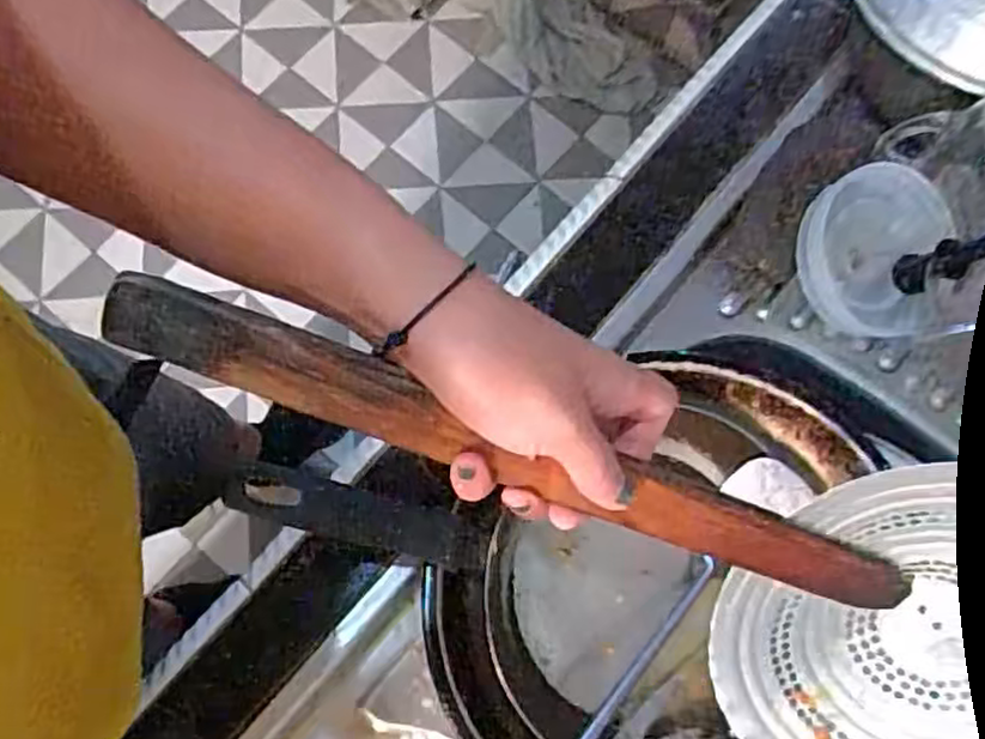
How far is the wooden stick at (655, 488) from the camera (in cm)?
34.6
